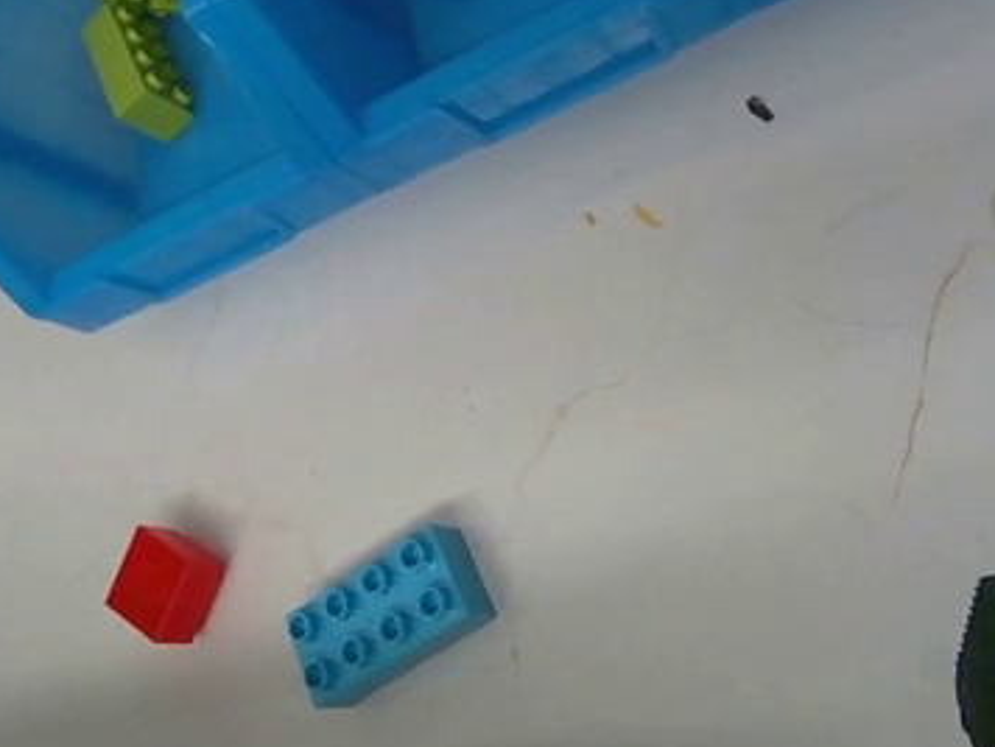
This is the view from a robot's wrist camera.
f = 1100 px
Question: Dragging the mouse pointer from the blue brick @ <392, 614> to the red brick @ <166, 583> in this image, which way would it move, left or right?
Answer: left

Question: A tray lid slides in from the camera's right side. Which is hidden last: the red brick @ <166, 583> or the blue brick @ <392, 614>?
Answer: the red brick

